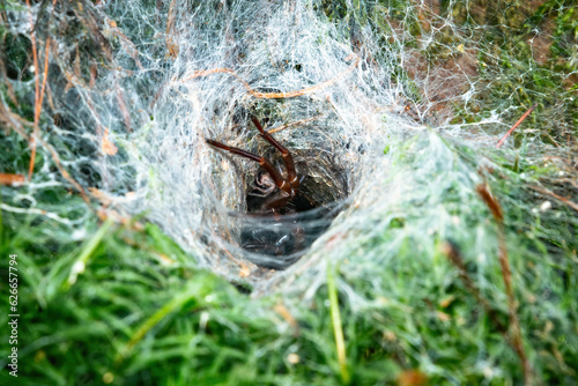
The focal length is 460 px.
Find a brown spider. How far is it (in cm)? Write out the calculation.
Pixel: (273, 177)
Endpoints: (251, 116), (290, 201)
Size in pixels = √((290 - 251)² + (201 - 116)²) = 94 px
Real size ≈ 3.1 cm
Depth = focal length · real size / size in pixels = 460 · 3.1 / 94 = 15.2 cm
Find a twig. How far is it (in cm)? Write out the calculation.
Pixel: (273, 95)
Endpoints: (183, 81), (352, 69)
Size in pixels = √((352 - 183)² + (81 - 69)²) = 169 px
Real size ≈ 5.0 cm
Depth = focal length · real size / size in pixels = 460 · 5.0 / 169 = 13.6 cm
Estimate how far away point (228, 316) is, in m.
0.083
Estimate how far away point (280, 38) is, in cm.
13.8
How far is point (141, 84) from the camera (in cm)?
11.9
